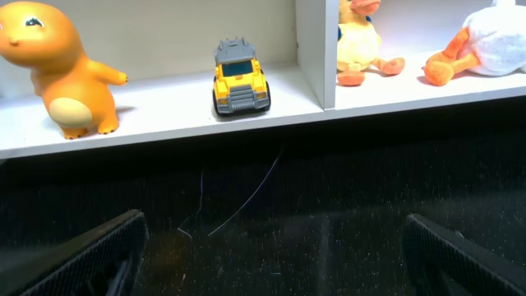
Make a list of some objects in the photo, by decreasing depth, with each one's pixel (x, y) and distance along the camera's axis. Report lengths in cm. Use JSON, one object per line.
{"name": "yellow duck plush toy", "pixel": [358, 43], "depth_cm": 32.5}
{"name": "yellow toy truck", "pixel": [240, 84], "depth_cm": 28.1}
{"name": "white plush toy", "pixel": [491, 41], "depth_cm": 28.1}
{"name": "orange dinosaur figurine", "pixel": [73, 89], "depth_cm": 27.6}

